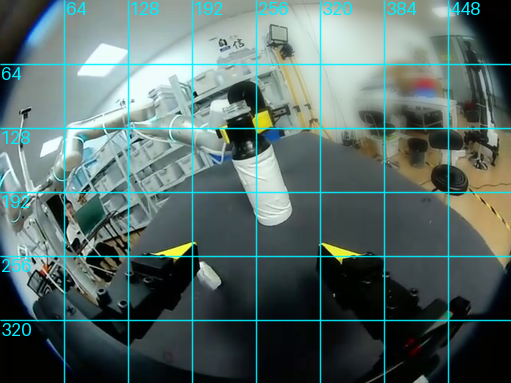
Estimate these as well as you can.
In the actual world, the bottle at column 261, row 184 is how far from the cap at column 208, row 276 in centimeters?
14.1 cm
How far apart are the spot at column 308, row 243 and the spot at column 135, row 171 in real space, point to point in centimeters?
254.6 cm
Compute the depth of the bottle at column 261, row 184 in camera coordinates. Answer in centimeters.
23.2 cm
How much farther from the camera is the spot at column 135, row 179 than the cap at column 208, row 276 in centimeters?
187.6 cm
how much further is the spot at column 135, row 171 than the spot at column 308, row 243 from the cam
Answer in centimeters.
171.4 cm
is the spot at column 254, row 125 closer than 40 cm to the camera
yes
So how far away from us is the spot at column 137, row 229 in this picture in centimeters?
237.7 cm
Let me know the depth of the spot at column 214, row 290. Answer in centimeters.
19.3 cm
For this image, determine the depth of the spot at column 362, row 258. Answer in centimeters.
7.1 cm
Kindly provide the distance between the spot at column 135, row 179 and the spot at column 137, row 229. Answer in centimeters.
97.2 cm
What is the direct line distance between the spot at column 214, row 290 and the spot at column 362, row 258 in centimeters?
19.5 cm
